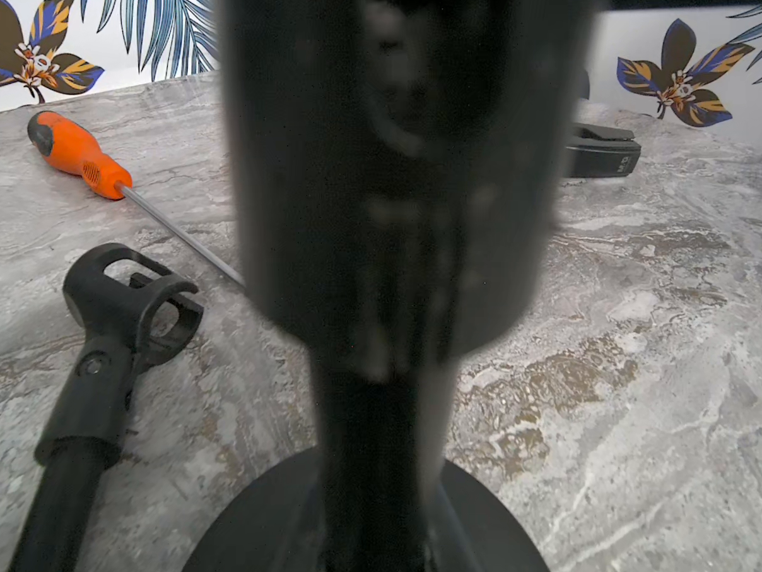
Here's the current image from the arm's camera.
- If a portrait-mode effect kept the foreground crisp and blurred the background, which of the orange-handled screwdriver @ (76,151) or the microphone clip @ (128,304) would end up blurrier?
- the orange-handled screwdriver
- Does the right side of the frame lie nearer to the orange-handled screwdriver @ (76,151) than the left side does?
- no
